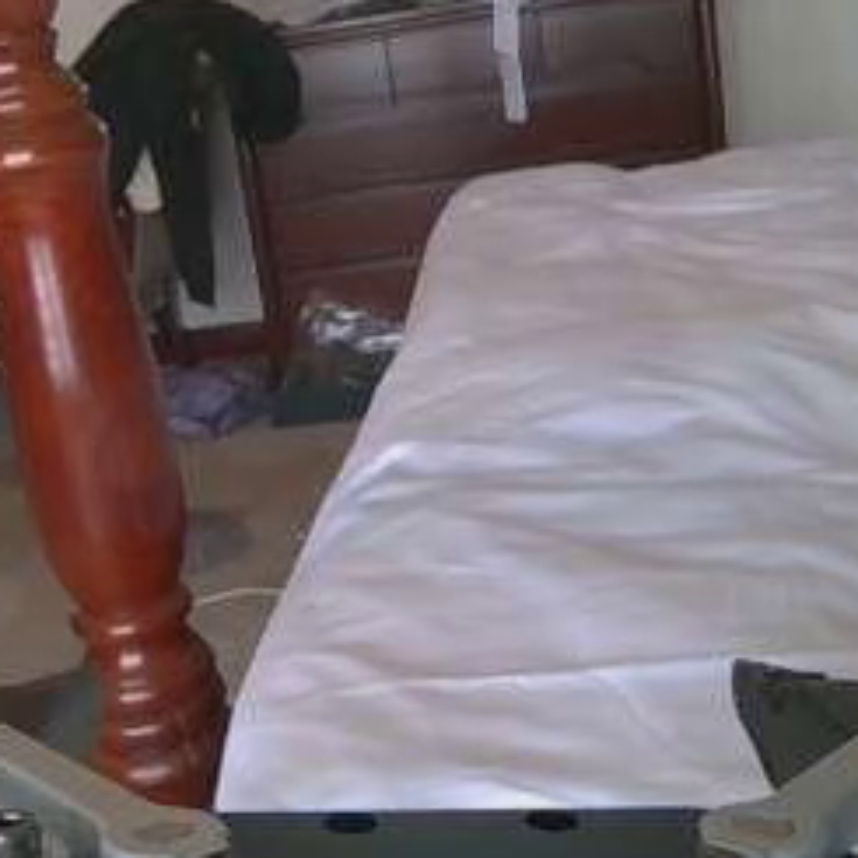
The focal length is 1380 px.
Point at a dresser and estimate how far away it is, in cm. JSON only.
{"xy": [618, 57], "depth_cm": 321.4}
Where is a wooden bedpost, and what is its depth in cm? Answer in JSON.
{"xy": [75, 355], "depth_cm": 81.5}
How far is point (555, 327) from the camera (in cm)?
100.8
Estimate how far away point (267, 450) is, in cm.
303.4
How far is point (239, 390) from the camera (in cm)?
333.0
